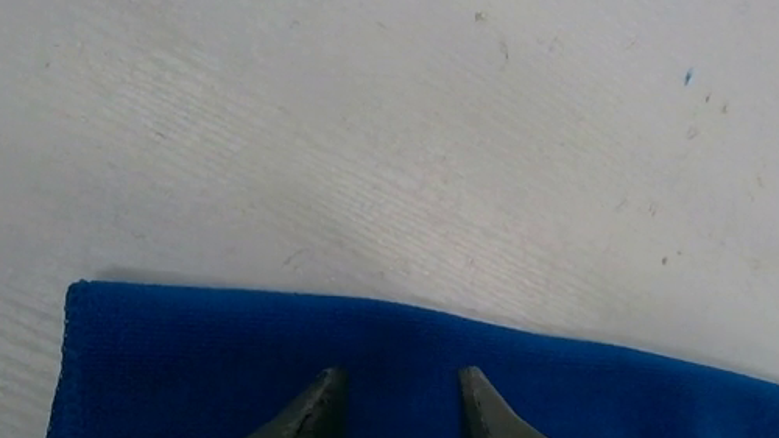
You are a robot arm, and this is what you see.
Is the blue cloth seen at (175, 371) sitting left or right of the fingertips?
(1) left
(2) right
1
